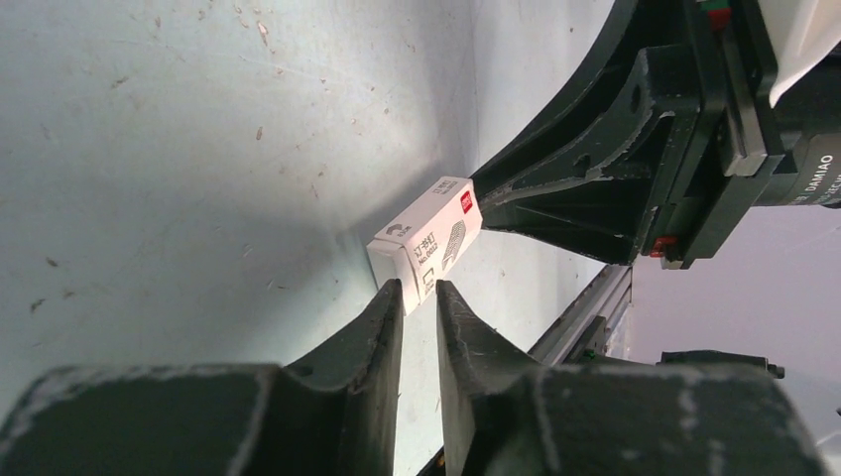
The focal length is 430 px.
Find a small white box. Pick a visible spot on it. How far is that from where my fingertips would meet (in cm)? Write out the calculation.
Where the fingertips would meet: at (418, 290), depth ≈ 14.9 cm
Small white box: at (416, 248), depth ≈ 15.8 cm
Ahead = object depth - fingertip depth = 15.8 - 14.9 = 0.9 cm
Right of the fingertips ≈ -0.1 cm
Down from the fingertips ≈ -1.4 cm
Distance = √(ahead² + right² + down²) = √(0.9² + (-0.1)² + (-1.4)²) = 1.7 cm
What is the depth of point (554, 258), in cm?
35.3
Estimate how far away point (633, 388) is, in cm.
3.3
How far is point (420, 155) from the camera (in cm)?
18.8
